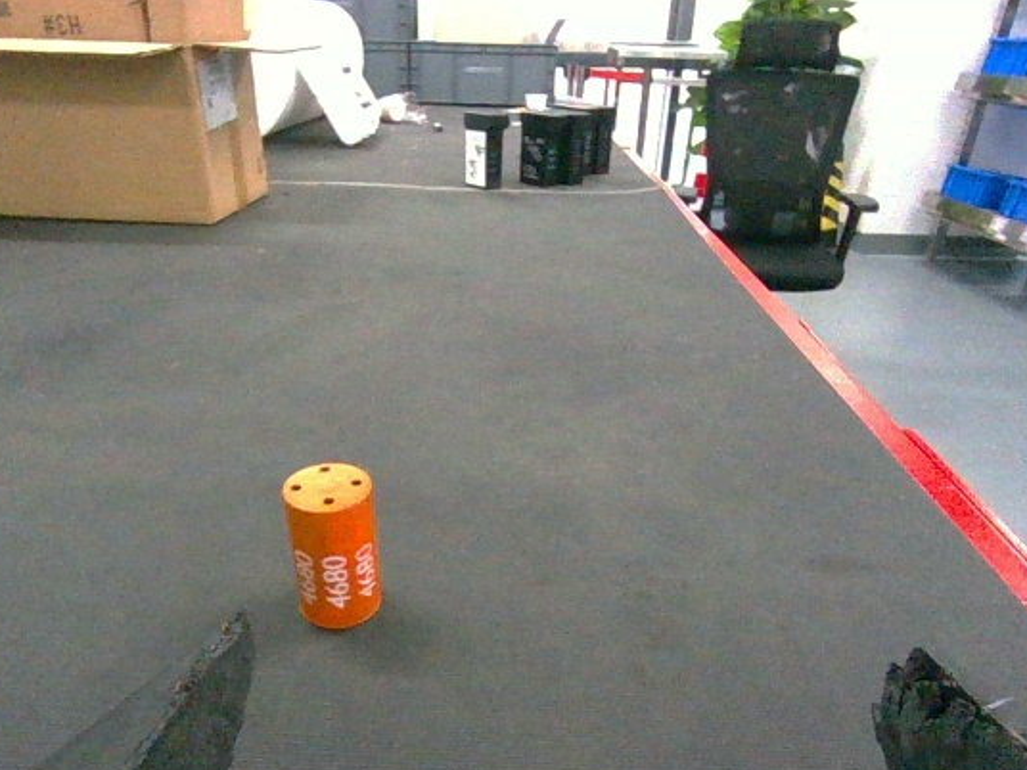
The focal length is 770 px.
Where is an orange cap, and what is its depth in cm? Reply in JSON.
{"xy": [328, 497], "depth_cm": 38.7}
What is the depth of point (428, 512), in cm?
52.1
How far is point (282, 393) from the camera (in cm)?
68.2
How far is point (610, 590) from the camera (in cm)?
45.3
